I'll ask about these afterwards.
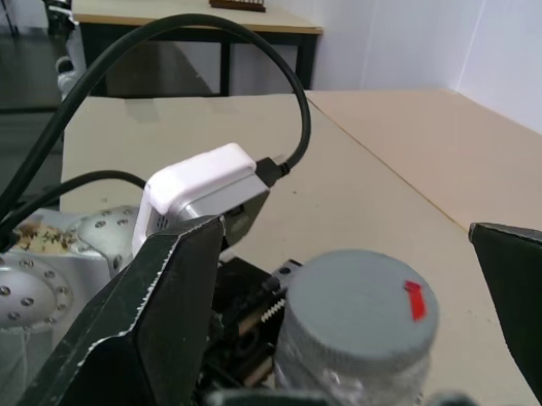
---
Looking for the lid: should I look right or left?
right
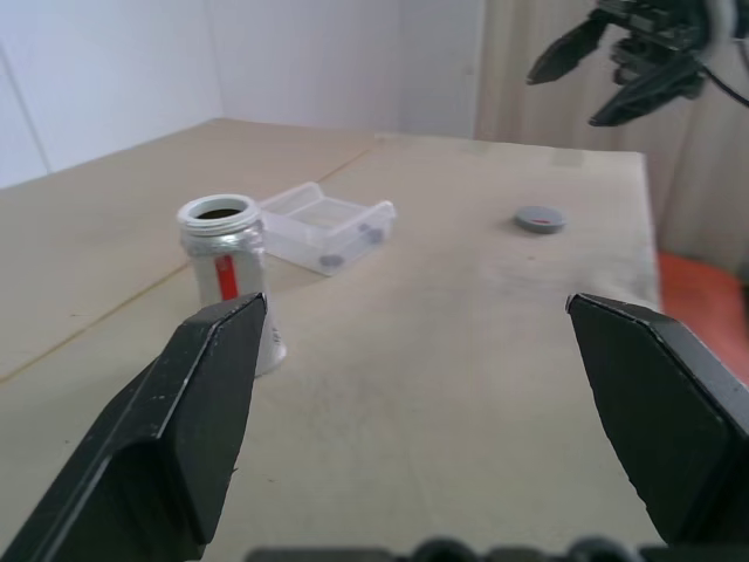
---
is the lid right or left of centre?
left
